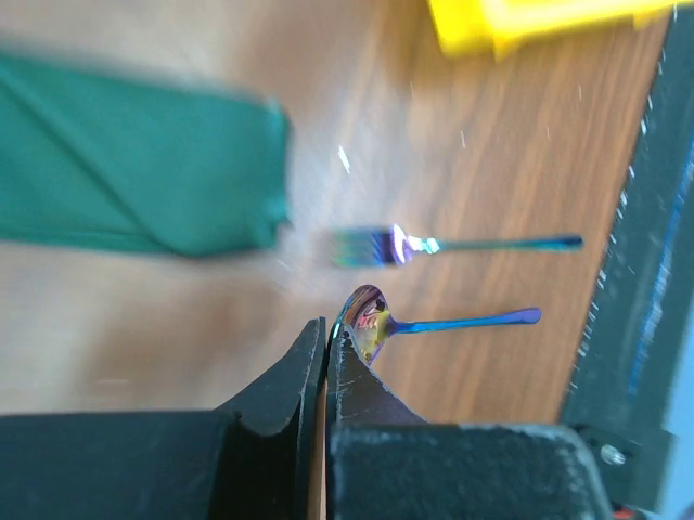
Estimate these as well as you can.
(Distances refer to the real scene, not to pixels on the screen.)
The Euclidean distance from point (607, 221) to point (191, 299) measures 322 mm.
Point (525, 95) appears at a camera distance of 313 mm.
The estimated depth of point (474, 171) from the camera is 295 mm.
The picture puts point (191, 299) at a depth of 228 mm.
In this image, the depth of point (128, 130) is roughly 197 mm.
Between point (607, 221) and point (348, 25), the one closer to the camera is point (348, 25).
The distance separating point (128, 130) and point (525, 95) is roughly 268 mm.
